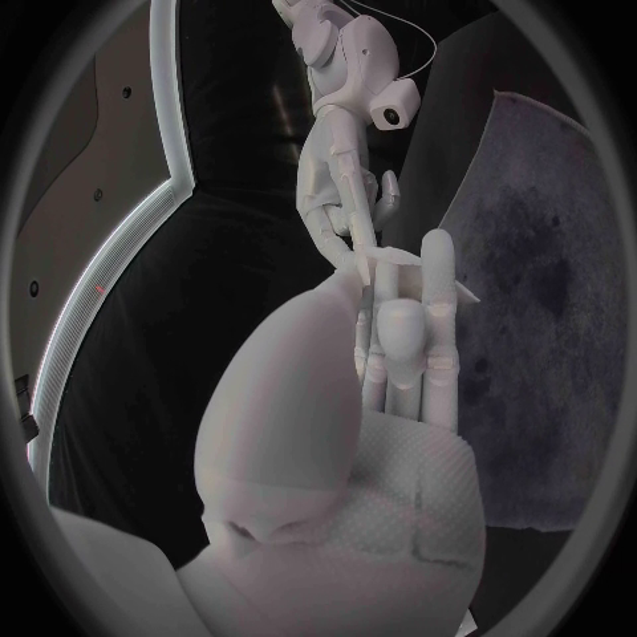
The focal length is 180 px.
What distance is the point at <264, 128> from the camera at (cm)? around 83.1 cm
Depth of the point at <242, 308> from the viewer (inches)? around 33.8 in
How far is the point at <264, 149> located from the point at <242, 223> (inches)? around 16.4 in
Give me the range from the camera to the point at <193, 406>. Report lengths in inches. around 25.4 in
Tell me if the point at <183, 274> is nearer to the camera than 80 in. yes
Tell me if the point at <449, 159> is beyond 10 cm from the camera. yes
